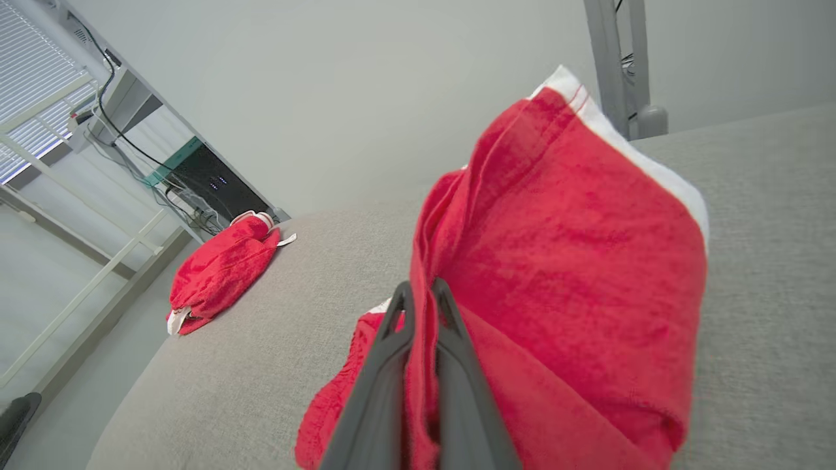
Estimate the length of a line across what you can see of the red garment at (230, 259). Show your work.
True span ≈ 16.9 cm
Edge pixels: (182, 308), (267, 224)
Span in the image = sqrt((267 - 182)^2 + (308 - 224)^2) = 120 px
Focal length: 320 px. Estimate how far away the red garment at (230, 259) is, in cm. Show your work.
Distance from the camera = focal length * true span / span in the image = 320 * 16.9 / 120 = 45.1 cm
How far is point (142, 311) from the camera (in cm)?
172.9
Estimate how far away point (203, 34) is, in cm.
64.0
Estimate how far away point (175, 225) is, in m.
2.078
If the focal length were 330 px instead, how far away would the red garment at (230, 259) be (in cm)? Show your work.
Distance from the camera = focal length * true span / span in the image = 330 * 16.9 / 120 = 46.5 cm
